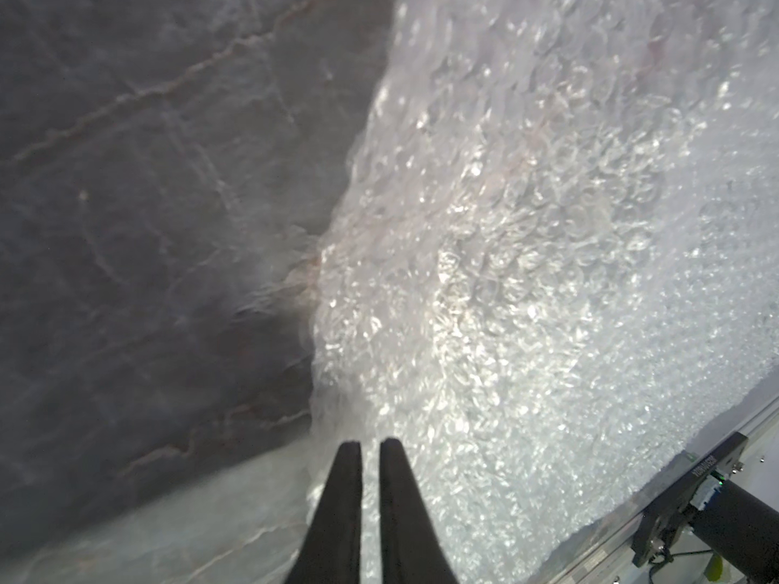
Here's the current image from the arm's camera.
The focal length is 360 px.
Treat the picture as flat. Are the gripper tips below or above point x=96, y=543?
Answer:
Above
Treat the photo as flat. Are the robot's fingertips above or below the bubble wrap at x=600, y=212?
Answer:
Below
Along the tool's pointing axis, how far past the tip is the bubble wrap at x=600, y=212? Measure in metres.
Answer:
Approx. 0.047 meters
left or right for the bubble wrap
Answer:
Right
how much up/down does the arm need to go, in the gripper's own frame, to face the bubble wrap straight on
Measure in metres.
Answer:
0.047 meters up
